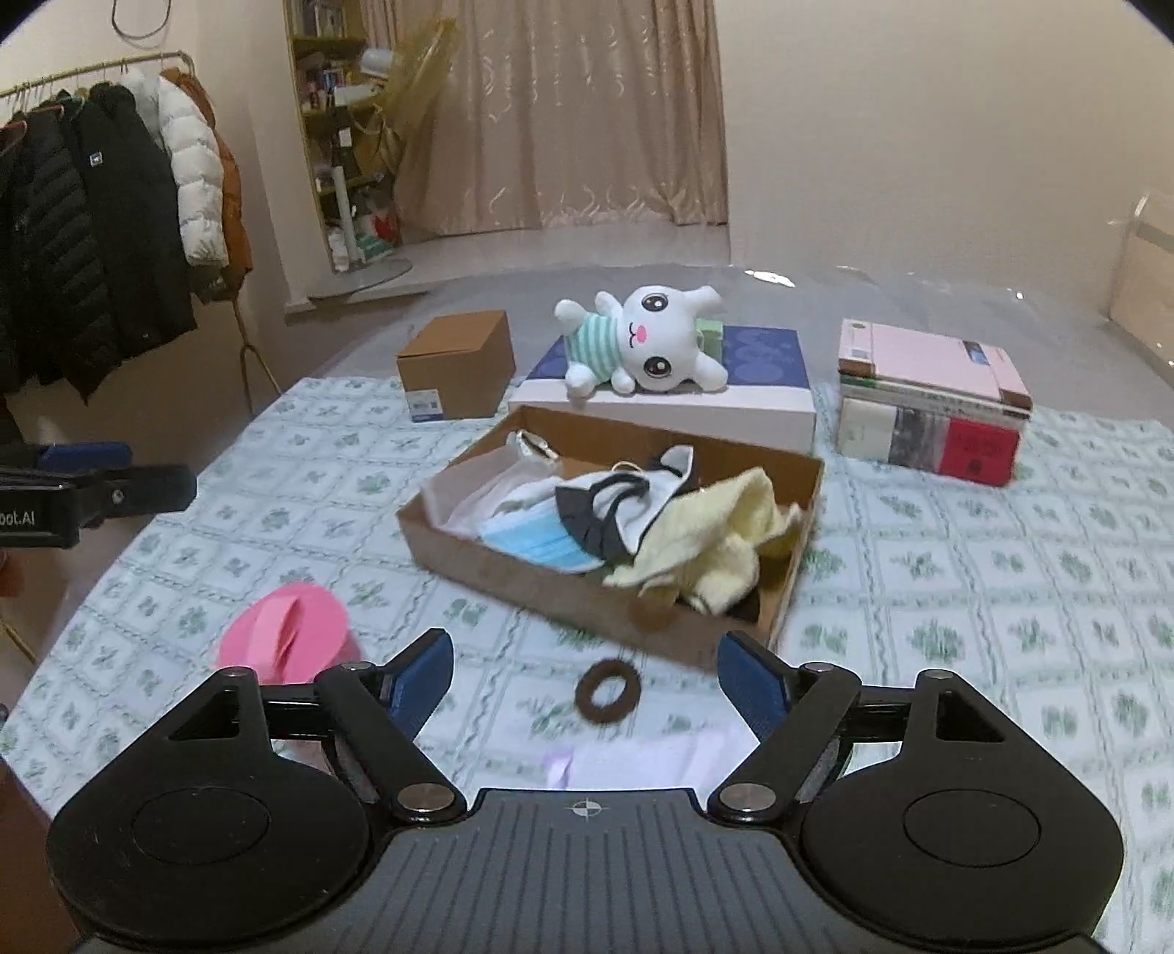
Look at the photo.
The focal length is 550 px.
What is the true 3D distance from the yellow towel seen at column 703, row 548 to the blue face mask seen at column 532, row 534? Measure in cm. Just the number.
14.7
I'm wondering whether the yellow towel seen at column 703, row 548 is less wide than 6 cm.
No
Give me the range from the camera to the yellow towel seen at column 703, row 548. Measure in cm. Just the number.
38.8
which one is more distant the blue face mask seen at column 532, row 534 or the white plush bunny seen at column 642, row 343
white plush bunny
